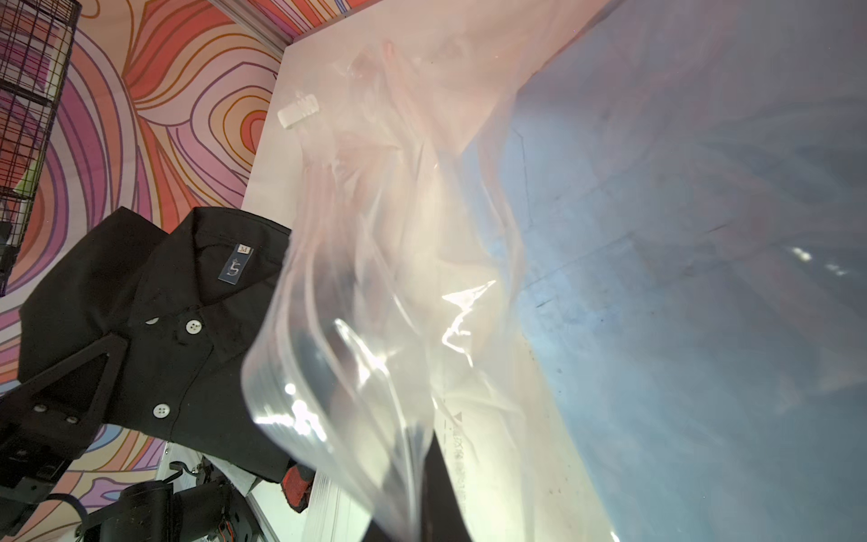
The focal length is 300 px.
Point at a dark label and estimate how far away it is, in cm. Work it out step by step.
Position in the image: (236, 265)
Edge pixels: (226, 282), (245, 245)
Span in the image = sqrt((245 - 226)^2 + (282 - 245)^2) = 42 px
Actual span ≈ 4.1 cm
Distance = focal length * actual span / span in the image = 300 * 4.1 / 42 = 29.3 cm
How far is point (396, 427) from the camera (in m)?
0.114
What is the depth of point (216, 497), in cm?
44.3
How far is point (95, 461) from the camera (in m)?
0.579
